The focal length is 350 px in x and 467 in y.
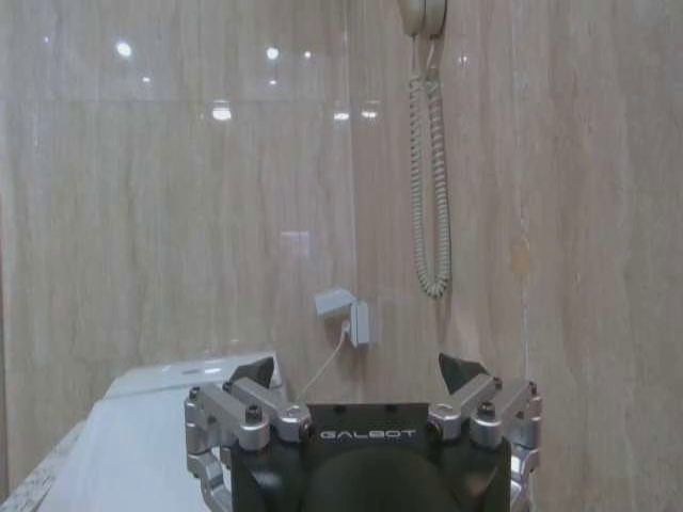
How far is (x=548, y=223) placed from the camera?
0.320 meters

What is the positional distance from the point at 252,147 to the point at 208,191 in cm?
17.4

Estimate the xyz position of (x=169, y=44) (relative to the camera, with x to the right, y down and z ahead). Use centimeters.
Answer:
(-57.1, -53.3, 110.1)

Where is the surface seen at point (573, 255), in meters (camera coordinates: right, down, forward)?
(0.191, -0.007, 0.292)

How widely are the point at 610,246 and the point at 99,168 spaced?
1.266m

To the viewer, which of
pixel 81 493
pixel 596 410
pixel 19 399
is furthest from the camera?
pixel 19 399

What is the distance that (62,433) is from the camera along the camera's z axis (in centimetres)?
100.5

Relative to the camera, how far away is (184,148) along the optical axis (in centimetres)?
109.2

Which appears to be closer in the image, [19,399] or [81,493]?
[81,493]

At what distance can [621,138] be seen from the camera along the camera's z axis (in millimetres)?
250

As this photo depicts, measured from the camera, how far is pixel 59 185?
103.9 centimetres

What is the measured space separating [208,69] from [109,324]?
2.195 feet

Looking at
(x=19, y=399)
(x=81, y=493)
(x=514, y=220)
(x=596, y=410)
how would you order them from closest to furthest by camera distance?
(x=596, y=410)
(x=514, y=220)
(x=81, y=493)
(x=19, y=399)

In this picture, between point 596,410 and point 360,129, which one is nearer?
point 596,410

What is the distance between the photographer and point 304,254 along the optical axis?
1139 mm

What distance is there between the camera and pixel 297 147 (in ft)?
3.748

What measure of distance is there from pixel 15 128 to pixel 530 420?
1.439 m

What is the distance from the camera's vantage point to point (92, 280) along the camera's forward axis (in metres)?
1.036

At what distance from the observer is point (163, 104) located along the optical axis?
43.06 inches

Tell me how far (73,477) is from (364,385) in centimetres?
73.5

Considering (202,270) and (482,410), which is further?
(202,270)

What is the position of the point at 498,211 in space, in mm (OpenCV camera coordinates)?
(172, -46, 394)

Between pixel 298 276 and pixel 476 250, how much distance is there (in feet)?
2.516
